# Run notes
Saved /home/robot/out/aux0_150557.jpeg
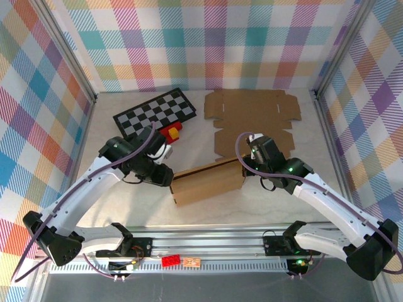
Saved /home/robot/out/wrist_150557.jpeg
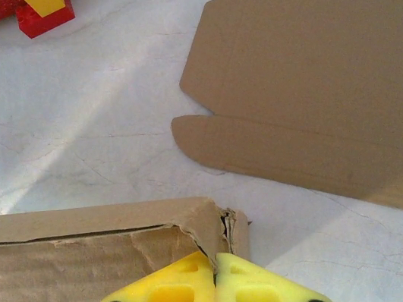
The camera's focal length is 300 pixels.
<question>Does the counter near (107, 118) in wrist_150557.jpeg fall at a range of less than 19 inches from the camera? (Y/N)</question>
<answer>Y</answer>
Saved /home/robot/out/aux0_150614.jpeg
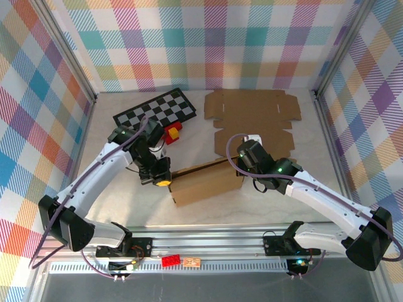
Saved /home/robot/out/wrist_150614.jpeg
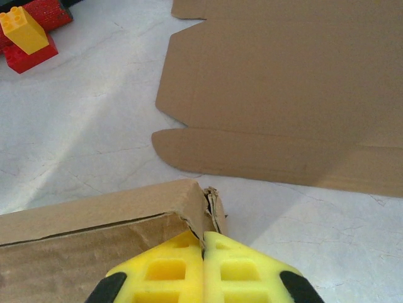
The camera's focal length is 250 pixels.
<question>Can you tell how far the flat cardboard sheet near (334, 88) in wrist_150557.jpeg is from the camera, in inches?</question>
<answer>It's roughly 11.0 inches from the lens.</answer>
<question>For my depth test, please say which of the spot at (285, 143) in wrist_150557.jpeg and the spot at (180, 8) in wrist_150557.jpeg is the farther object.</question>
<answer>Looks like the spot at (180, 8) in wrist_150557.jpeg.</answer>
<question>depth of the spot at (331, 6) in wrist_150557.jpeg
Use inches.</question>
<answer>The depth is 12.0 inches.</answer>
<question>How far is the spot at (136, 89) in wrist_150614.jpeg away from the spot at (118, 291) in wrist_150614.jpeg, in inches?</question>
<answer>roughly 11.5 inches</answer>
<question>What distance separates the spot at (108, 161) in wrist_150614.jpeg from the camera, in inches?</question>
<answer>The camera is 11.7 inches from the spot at (108, 161) in wrist_150614.jpeg.</answer>
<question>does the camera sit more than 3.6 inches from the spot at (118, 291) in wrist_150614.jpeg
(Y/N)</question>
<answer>N</answer>
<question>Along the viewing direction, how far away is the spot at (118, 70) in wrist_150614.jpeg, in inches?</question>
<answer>Depth: 13.1 inches.</answer>
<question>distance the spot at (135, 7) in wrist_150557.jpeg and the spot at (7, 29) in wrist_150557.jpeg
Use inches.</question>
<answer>Estimated: 7.0 inches.</answer>
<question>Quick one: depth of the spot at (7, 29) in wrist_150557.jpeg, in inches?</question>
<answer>Maybe 15.6 inches.</answer>
